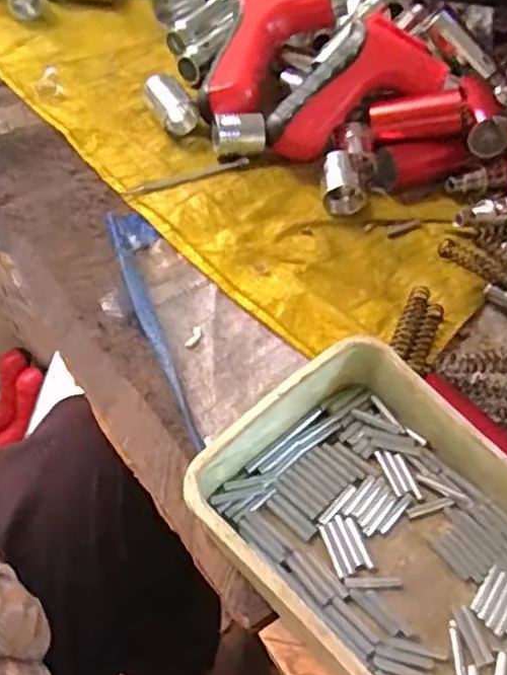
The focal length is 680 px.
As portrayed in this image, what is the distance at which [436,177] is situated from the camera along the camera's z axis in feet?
1.627

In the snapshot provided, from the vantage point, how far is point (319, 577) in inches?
12.83

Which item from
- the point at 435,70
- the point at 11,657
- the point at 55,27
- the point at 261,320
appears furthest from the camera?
the point at 55,27

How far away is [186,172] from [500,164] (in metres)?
0.225

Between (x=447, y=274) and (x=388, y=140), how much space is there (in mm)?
108

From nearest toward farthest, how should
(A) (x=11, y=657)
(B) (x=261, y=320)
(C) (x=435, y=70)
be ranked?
(A) (x=11, y=657)
(B) (x=261, y=320)
(C) (x=435, y=70)

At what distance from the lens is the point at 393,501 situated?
1.158 ft

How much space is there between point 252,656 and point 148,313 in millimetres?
643

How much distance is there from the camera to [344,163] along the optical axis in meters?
0.464

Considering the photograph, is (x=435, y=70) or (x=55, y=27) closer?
(x=435, y=70)

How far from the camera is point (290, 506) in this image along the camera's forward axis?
0.345m

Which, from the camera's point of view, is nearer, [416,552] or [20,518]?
[416,552]

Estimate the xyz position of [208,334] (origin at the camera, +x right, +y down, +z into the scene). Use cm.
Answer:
(-2.7, -0.1, 40.3)

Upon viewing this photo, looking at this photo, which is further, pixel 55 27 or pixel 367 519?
pixel 55 27

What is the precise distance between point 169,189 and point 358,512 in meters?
0.247

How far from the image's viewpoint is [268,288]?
42.3 centimetres

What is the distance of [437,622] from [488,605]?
0.029 metres

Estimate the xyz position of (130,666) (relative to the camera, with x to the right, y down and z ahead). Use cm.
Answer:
(-10.4, 27.7, 56.2)

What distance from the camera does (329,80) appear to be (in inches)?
18.63

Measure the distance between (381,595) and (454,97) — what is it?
336 millimetres

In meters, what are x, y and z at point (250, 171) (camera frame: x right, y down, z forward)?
(-0.002, -0.115, 0.479)

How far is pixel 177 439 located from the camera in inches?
14.39

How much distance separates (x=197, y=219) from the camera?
44.4 cm
